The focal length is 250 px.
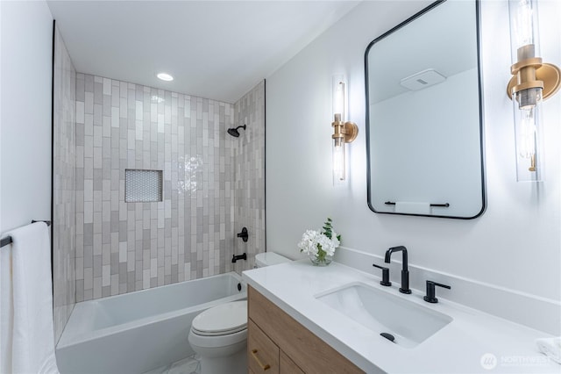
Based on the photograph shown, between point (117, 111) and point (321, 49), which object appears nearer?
point (321, 49)

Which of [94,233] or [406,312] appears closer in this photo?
[406,312]

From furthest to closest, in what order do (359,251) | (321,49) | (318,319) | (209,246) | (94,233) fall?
(209,246)
(94,233)
(321,49)
(359,251)
(318,319)

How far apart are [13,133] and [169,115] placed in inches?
66.2

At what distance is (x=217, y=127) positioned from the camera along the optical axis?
112 inches

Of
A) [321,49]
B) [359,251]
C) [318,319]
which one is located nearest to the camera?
[318,319]

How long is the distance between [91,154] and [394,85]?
249cm

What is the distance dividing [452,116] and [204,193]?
236cm

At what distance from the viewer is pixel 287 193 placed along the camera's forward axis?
197 centimetres

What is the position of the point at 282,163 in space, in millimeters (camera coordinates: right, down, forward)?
(18, -192, 2045)

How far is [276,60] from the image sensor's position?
1.99 m

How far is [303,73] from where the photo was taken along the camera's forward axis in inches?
71.5

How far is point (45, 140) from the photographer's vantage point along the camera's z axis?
1393 mm

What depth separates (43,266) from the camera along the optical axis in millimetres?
1019

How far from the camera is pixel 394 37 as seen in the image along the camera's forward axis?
1206 millimetres

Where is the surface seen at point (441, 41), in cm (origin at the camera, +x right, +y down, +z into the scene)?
(68, -61, 104)

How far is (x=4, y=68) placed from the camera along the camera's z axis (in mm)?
906

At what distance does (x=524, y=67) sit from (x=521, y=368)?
2.75 feet

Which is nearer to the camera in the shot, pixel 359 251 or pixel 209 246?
pixel 359 251

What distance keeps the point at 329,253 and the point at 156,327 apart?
1477 mm

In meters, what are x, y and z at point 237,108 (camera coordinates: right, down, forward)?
(-0.50, -0.91, 2.88)

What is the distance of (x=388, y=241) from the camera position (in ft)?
3.99

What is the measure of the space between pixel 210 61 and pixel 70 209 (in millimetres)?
1641
